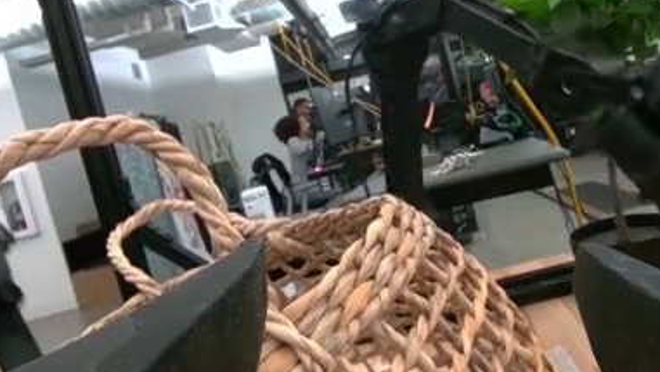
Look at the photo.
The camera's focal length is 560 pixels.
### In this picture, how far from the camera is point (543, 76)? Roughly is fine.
about 50 cm

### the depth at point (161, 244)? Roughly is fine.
about 77 cm

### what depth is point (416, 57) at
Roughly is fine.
about 67 cm

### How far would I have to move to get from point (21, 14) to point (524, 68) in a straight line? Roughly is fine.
about 550 cm

